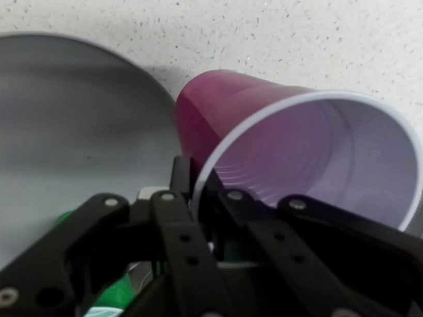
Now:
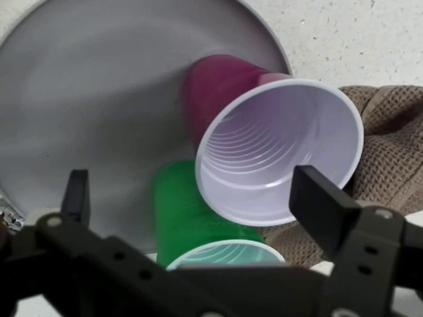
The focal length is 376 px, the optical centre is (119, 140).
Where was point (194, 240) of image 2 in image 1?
hidden
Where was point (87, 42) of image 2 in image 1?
[11, 87]
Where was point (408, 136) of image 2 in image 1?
hidden
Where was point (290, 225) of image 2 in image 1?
hidden
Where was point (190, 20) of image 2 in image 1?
[112, 88]
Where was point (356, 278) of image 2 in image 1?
on the gripper
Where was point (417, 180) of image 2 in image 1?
hidden
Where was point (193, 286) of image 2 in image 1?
on the gripper
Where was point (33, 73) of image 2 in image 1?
out of view
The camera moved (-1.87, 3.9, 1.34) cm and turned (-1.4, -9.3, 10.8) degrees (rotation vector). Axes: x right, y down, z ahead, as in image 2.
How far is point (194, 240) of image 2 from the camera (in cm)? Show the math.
In image 1: hidden, so can't triangulate
Depth ≈ 24.4 cm
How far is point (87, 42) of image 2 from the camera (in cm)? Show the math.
In image 1: (11, 87)
Lens distortion: small
Corrected for the turn = (11, 87) rotated by (1.4, 9.3, -10.8) degrees = (66, 95)
Shift in y = 95 - 42 = 53 px
Pixels from centre = 95 - 140 = -45 px
Depth = (focal length × move down - pixels from centre × move ahead) / shift = (376 × 3.9 - (-45) × 1.34) / 53 = (1466.4 - (-60.3)) / 53 = 1526.7 / 53 = 28.8 cm
